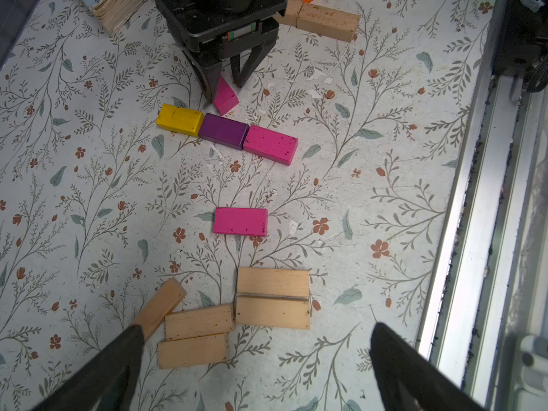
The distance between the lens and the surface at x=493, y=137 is 0.262 metres.
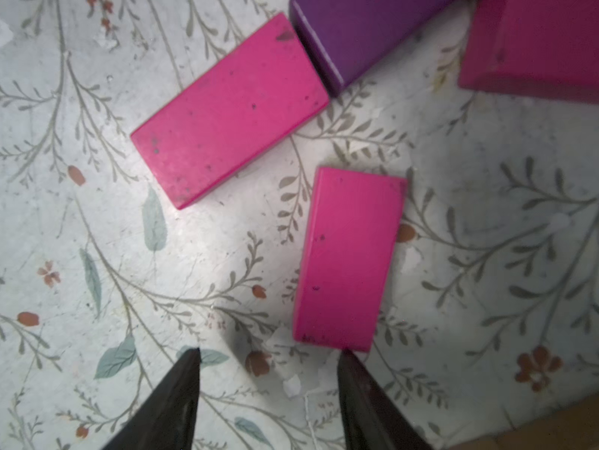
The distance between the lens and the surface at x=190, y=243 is 0.100 metres.
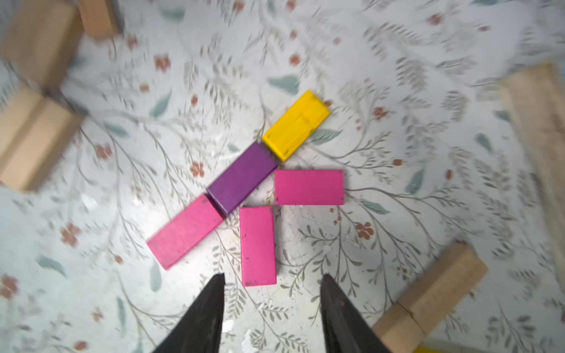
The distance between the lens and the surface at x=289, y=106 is 0.194 metres.
